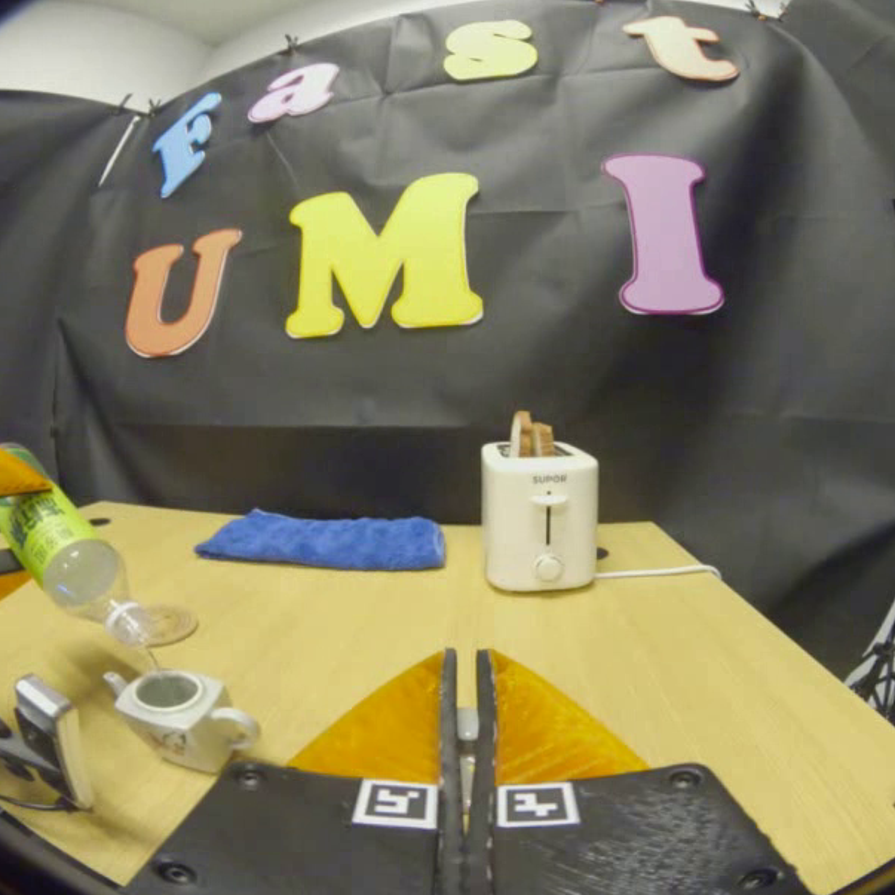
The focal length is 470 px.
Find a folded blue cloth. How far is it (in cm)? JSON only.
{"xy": [324, 542], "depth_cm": 63.6}
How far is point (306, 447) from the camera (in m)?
0.79
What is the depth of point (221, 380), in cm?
80.7
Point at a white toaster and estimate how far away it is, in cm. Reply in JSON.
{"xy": [539, 512], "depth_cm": 49.5}
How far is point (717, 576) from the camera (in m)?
0.51
